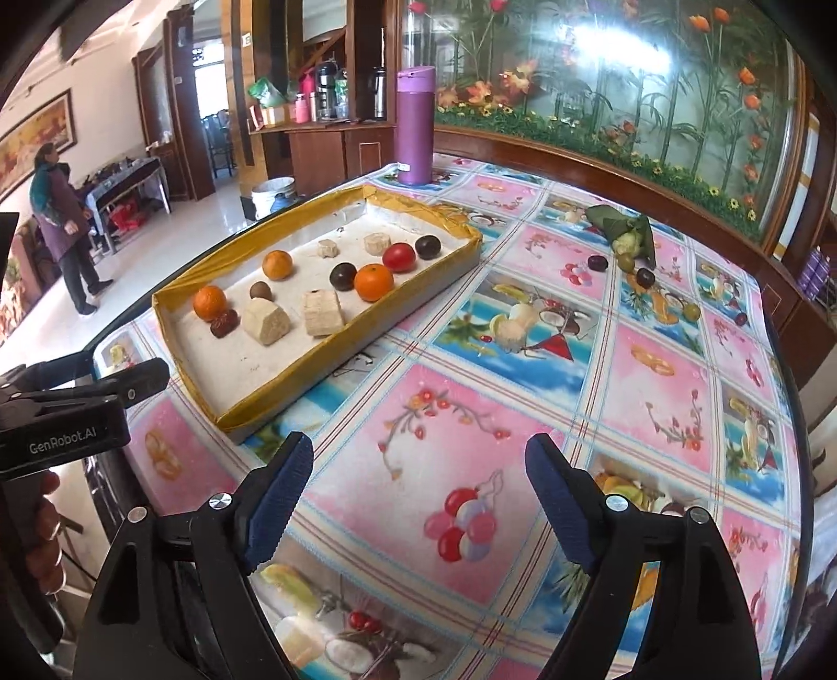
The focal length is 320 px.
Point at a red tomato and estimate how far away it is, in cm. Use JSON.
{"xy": [399, 258], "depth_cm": 30.3}
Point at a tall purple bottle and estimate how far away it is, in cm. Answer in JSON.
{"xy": [417, 83], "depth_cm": 38.3}
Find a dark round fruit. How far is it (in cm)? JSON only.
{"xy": [341, 277], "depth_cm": 28.9}
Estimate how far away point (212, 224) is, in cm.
223.8
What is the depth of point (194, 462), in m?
0.17
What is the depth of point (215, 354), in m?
0.24
